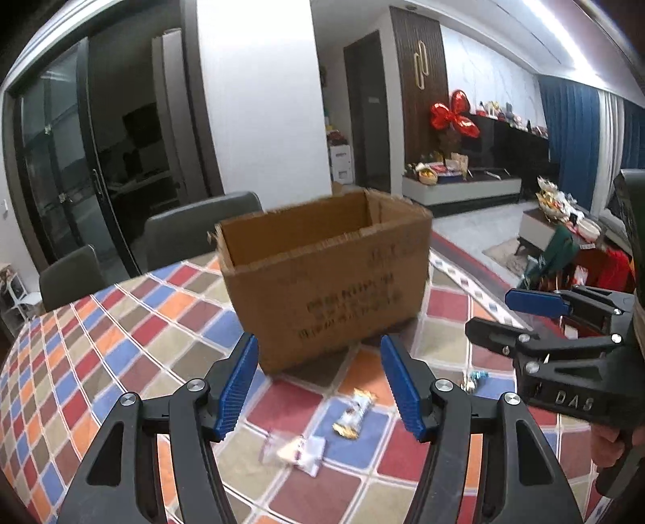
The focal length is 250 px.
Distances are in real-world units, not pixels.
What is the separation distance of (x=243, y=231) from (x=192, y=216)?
0.383m

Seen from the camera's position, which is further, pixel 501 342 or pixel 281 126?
pixel 281 126

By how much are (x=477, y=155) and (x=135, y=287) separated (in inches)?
128.02

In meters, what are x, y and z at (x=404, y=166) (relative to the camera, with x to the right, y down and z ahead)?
(0.858, -1.086, 2.234)

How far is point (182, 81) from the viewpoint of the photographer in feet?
2.804

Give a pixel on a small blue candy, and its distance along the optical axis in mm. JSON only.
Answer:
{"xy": [478, 377], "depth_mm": 228}

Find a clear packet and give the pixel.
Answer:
[294,446]

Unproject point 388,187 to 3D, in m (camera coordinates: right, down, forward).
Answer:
(0.825, -1.032, 2.750)

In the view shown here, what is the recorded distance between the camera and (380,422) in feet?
0.716

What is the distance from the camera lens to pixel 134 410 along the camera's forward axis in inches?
2.18

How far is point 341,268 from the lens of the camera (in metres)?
0.232

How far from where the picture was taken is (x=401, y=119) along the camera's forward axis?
6.498 ft

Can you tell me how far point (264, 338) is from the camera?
0.239 m

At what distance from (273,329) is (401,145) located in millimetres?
2490

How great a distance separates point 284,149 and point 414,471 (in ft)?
4.356

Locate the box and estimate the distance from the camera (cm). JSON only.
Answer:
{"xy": [335, 290], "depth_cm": 24.3}

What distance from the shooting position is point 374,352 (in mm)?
294

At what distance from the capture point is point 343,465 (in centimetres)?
18.4

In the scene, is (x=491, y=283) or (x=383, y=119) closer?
(x=491, y=283)

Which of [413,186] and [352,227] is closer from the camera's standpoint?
[352,227]

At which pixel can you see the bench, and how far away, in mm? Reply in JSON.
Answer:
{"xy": [121, 323], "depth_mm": 379}
